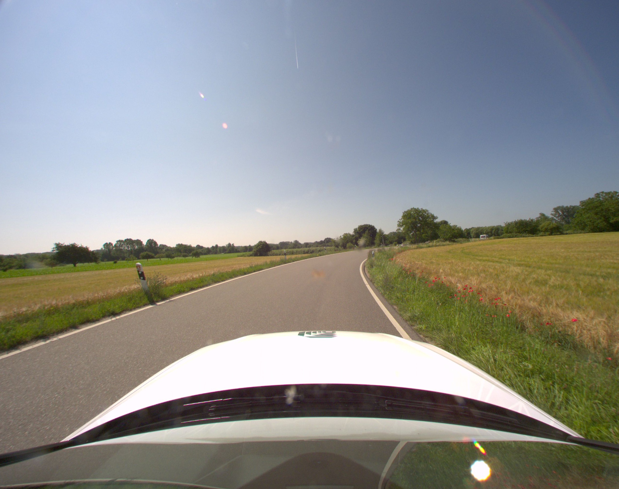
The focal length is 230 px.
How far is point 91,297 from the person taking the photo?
31.0 ft

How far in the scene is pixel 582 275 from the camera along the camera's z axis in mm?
8300

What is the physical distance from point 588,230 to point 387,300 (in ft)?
358

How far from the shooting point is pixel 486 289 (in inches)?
242

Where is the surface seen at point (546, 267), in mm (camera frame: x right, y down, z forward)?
(11167, 1157, 11125)

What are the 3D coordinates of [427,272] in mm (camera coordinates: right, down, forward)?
(4713, 1212, 9580)

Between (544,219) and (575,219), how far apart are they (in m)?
8.22

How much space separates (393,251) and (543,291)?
82.6 ft

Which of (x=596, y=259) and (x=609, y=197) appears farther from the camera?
(x=609, y=197)

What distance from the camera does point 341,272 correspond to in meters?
12.3

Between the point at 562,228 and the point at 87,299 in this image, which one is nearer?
the point at 87,299

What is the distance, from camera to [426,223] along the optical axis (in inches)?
2809

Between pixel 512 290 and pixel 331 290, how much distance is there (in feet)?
15.5

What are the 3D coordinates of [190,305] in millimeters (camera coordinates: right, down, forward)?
(-3071, 1546, 5789)

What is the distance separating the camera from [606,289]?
20.1 ft

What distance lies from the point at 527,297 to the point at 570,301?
0.82 metres

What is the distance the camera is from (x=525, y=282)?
7.54 m

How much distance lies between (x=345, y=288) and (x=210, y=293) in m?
4.37

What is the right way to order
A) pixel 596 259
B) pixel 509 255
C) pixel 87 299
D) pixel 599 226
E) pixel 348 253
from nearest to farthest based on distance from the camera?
pixel 87 299, pixel 596 259, pixel 509 255, pixel 348 253, pixel 599 226

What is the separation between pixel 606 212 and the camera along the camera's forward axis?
72433 millimetres

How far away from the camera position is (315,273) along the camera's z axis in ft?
38.5

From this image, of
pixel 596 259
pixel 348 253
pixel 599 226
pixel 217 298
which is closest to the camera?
pixel 217 298

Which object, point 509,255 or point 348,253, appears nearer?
point 509,255
